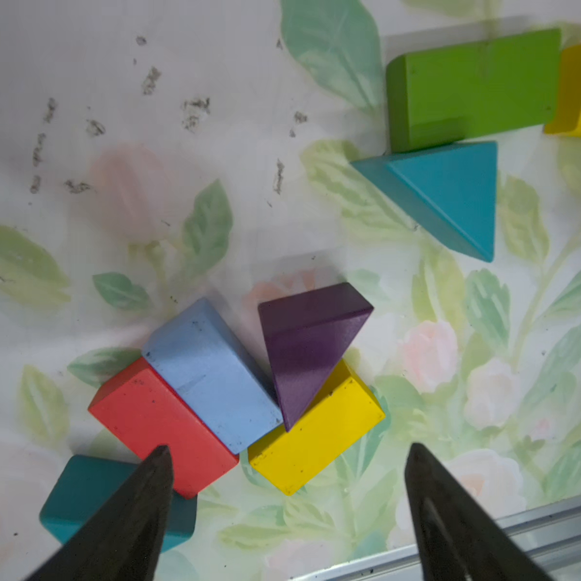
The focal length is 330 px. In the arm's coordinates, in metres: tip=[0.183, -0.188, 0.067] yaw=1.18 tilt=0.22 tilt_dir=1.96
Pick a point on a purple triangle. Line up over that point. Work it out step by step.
Purple triangle: at (311, 323)
Spot straight below the gripper: (281, 398)
Offset right in the image ≈ 0.011 m
Offset up in the image ≈ 0.027 m
Image right, in the arm's axes = (cos(yaw), sin(yaw)) = (cos(1.18), sin(1.18)) = (0.381, 0.925)
Image up, in the arm's axes = (-sin(yaw), cos(yaw)) = (-0.925, 0.381)
Move = offset right × image right + offset up × image up = 0.011 × (0.381, 0.925) + 0.027 × (-0.925, 0.381) = (-0.021, 0.020) m
Goal = tip + move = (0.183, -0.188) + (-0.021, 0.020) = (0.162, -0.168) m
Distance to move = √((-0.021)² + 0.020²) = 0.029 m
Already lined up (within 0.02 m)? 0.029 ≥ 0.02, so no
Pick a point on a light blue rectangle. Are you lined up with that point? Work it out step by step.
Light blue rectangle: at (194, 352)
Spot straight below the gripper: (281, 398)
Offset right in the image ≈ -0.032 m
Offset up in the image ≈ 0.014 m
Image right, in the arm's axes = (cos(yaw), sin(yaw)) = (cos(1.18), sin(1.18)) = (0.381, 0.925)
Image up, in the arm's axes = (-sin(yaw), cos(yaw)) = (-0.925, 0.381)
Move = offset right × image right + offset up × image up = -0.032 × (0.381, 0.925) + 0.014 × (-0.925, 0.381) = (-0.025, -0.024) m
Goal = tip + move = (0.183, -0.188) + (-0.025, -0.024) = (0.158, -0.212) m
Distance to move = √((-0.025)² + (-0.024)²) = 0.035 m
Lined up (within 0.02 m)? 0.035 ≥ 0.02, so no
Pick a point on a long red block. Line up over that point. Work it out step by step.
Long red block: at (136, 404)
Spot straight below the gripper: (281, 398)
Offset right in the image ≈ -0.055 m
Offset up in the image ≈ -0.004 m
Image right, in the arm's axes = (cos(yaw), sin(yaw)) = (cos(1.18), sin(1.18)) = (0.381, 0.925)
Image up, in the arm's axes = (-sin(yaw), cos(yaw)) = (-0.925, 0.381)
Move = offset right × image right + offset up × image up = -0.055 × (0.381, 0.925) + (-0.004) × (-0.925, 0.381) = (-0.017, -0.052) m
Goal = tip + move = (0.183, -0.188) + (-0.017, -0.052) = (0.166, -0.240) m
Distance to move = √((-0.017)² + (-0.052)²) = 0.055 m
Already lined up (within 0.02 m)? 0.055 ≥ 0.02, so no
